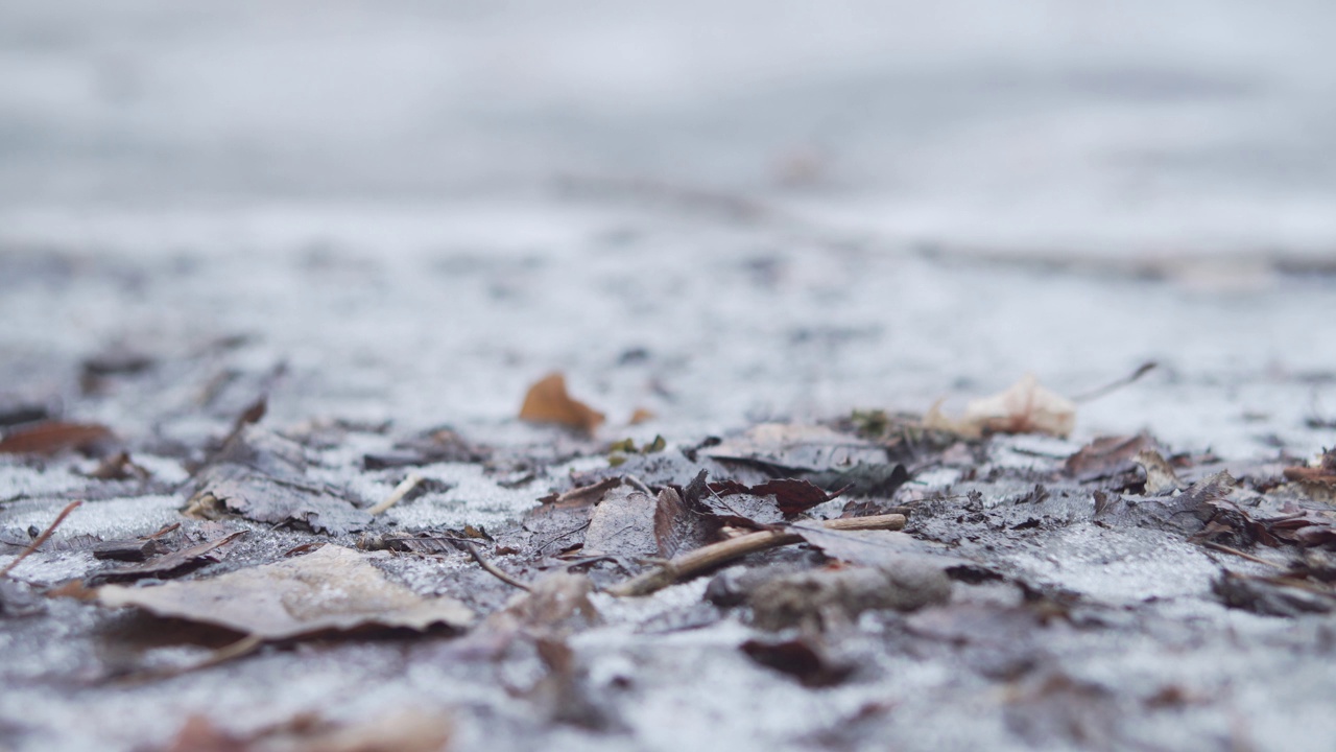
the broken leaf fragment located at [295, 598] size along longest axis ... 2in
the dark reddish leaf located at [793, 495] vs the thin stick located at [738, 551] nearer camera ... the thin stick
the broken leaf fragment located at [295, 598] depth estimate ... 7in
